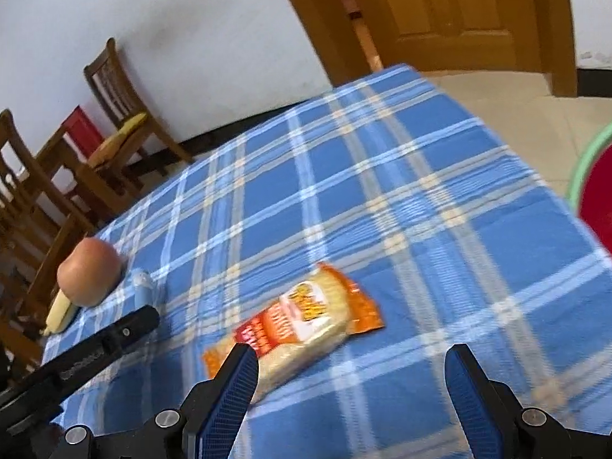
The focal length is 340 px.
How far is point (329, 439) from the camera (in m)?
0.146
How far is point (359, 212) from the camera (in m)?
0.227
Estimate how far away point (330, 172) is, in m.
0.267
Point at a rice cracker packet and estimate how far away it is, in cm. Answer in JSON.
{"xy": [323, 310], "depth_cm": 16.6}
